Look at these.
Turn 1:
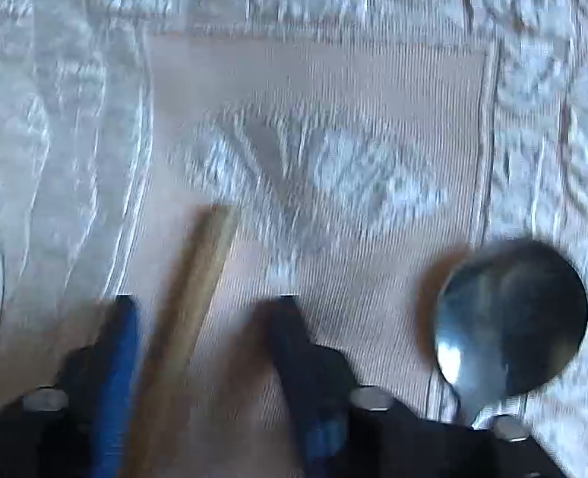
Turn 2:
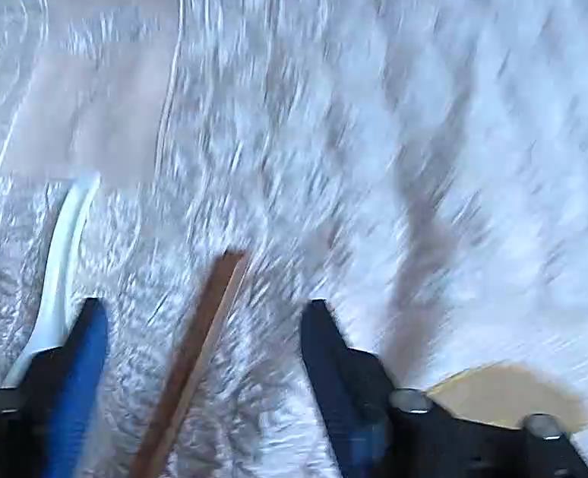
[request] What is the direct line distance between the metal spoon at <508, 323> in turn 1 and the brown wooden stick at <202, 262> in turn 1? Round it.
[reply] Close to 8 centimetres.
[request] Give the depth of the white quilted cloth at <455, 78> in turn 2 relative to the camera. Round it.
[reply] It's about 20 centimetres away.
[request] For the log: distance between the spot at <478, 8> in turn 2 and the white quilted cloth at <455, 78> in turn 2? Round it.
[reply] Close to 4 centimetres.
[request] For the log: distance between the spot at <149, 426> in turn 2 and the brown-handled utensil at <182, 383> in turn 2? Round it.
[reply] ~2 centimetres
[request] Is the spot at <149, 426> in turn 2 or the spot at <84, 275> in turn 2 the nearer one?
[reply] That's the spot at <149, 426> in turn 2.
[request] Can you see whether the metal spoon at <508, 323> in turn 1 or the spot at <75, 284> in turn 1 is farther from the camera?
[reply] The spot at <75, 284> in turn 1 is further away.
